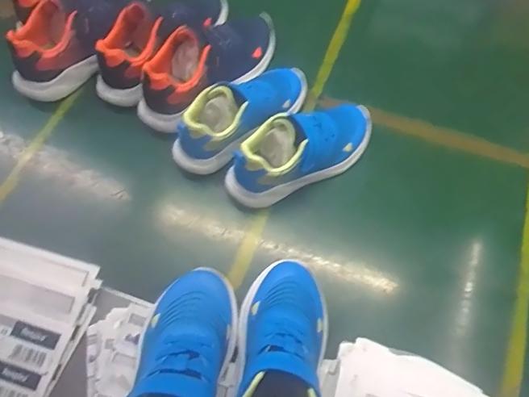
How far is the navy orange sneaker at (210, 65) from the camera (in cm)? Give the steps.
Edge pixels: (136, 111), (271, 19)
Actual size parallel to the image plane ≈ 24.0 cm
Size in the image = √((271 - 136)² + (111 - 19)²) = 163 px
Focal length ≈ 460 px
Depth = focal length · actual size / size in the image = 460 · 24.0 / 163 = 67.7 cm
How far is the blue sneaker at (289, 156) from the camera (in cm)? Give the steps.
Edge pixels: (225, 184), (371, 117)
Actual size parallel to the image plane ≈ 21.5 cm
Size in the image = √((371 - 225)² + (184 - 117)²) = 161 px
Depth = focal length · actual size / size in the image = 460 · 21.5 / 161 = 61.4 cm
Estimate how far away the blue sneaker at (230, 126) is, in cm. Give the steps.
Edge pixels: (174, 161), (299, 69)
Actual size parallel to the image plane ≈ 21.5 cm
Size in the image = √((299 - 174)² + (161 - 69)²) = 155 px
Depth = focal length · actual size / size in the image = 460 · 21.5 / 155 = 63.8 cm
